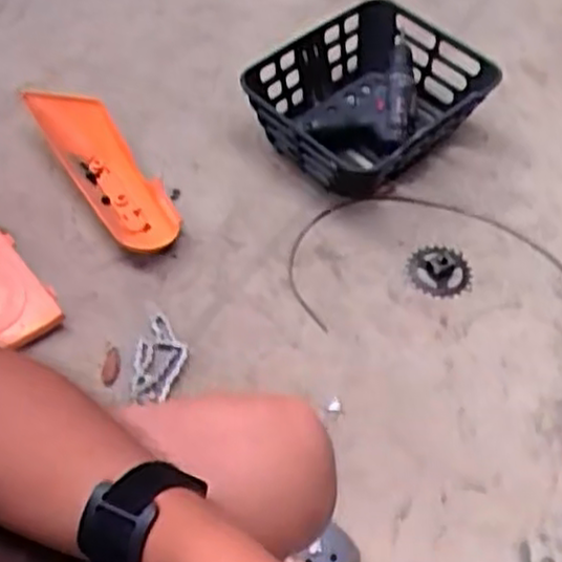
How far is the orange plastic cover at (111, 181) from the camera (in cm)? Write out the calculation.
Endpoints: (44, 91), (162, 249)
True span ≈ 29.2 cm
Span in pixels = √((162 − 44)² + (249 − 91)²) = 197 px
Focal length ≈ 780 px
Distance = focal length × true span / span in pixels = 780 × 29.2 / 197 = 115.6 cm
